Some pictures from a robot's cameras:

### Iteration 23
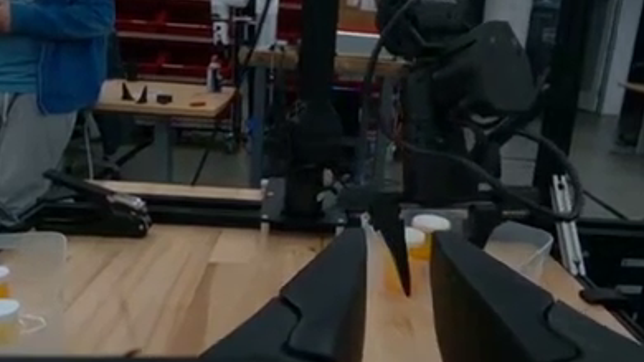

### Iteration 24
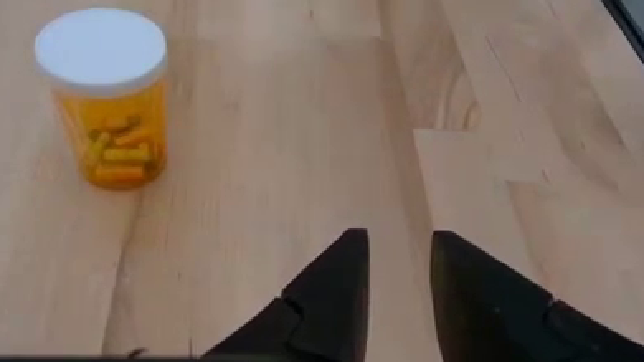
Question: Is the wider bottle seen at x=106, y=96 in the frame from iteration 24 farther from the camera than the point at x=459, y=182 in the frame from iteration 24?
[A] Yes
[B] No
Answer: B

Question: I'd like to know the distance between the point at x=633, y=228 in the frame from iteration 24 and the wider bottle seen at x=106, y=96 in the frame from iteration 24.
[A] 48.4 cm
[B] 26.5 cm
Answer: B

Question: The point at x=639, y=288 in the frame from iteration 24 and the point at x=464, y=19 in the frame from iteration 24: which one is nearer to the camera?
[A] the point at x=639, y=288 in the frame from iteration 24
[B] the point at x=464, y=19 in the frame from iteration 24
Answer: A

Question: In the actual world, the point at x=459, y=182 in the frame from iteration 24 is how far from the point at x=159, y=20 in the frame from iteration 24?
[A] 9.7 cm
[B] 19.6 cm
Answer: B

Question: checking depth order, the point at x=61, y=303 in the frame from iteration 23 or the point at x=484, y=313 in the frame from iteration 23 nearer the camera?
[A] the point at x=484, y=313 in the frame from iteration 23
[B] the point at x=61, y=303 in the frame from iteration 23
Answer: A

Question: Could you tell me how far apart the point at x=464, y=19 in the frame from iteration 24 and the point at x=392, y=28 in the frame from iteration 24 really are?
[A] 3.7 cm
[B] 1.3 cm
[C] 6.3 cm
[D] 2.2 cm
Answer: C

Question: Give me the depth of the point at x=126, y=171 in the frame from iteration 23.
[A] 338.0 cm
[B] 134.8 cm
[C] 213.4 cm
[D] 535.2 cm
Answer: A

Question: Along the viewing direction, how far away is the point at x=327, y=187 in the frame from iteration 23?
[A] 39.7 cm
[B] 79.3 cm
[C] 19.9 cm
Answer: B

